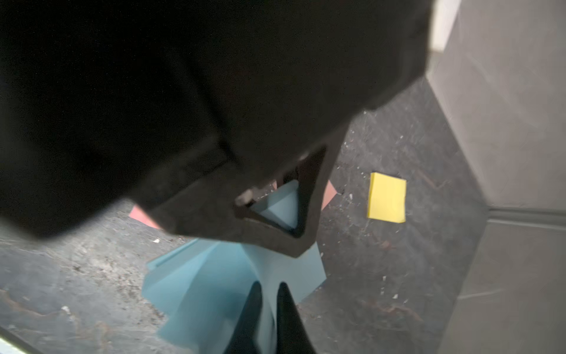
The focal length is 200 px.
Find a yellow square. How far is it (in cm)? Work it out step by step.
Pixel: (388, 188)
Edges: (386, 220), (389, 176)
Apparent size = √((389 − 386)² + (220 − 176)²) = 44 px
Real size ≈ 7.7 cm
Distance = focal length × real size ÷ apparent size = 200 × 7.7 ÷ 44 = 35.0 cm
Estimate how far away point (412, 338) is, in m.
0.40
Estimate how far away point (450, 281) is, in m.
0.46
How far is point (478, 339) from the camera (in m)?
0.45
